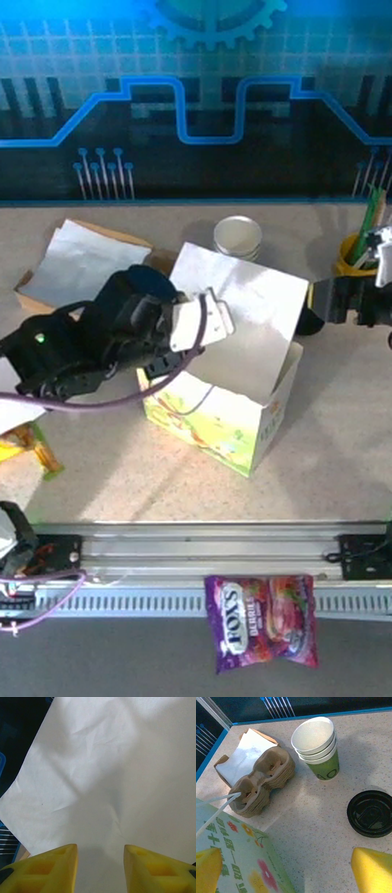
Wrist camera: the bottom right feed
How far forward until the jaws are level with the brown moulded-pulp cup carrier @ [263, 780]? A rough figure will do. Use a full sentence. The brown moulded-pulp cup carrier @ [263, 780] lies ahead of the gripper tips, along the gripper axis, by 33 centimeters.
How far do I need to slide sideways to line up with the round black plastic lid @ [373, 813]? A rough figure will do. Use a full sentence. Compared with the fingertips, the round black plastic lid @ [373, 813] sits off to the side by 18 centimeters right.
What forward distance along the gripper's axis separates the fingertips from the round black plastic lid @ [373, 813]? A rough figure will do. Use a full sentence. The round black plastic lid @ [373, 813] lies ahead of the gripper tips, along the gripper axis, by 20 centimeters.
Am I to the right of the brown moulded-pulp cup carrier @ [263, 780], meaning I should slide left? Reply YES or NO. YES
